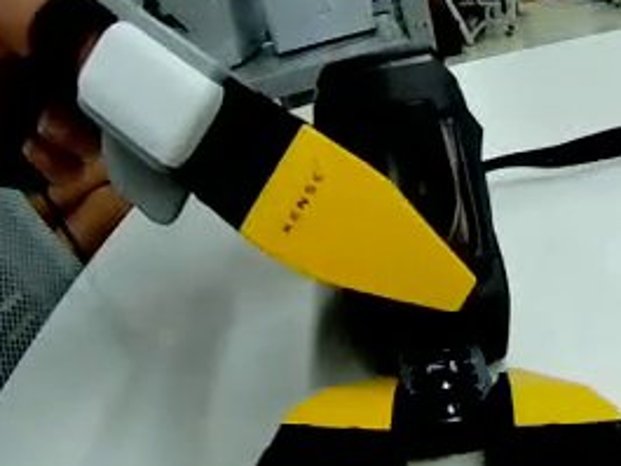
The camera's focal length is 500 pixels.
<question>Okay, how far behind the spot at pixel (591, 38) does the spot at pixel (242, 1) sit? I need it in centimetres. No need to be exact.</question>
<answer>~76 centimetres</answer>
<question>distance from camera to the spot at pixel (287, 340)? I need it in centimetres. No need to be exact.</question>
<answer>~18 centimetres</answer>
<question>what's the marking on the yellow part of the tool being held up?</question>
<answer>dark letters, looks like "kense"</answer>
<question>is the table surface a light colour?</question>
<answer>yes, it's whitish</answer>
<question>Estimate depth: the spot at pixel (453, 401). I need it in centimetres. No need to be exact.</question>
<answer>~11 centimetres</answer>
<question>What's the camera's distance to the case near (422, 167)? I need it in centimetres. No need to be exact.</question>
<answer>~13 centimetres</answer>
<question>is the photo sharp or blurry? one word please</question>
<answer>blurry</answer>
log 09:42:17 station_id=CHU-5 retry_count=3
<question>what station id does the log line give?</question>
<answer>the station id in the log is CHU-5.</answer>
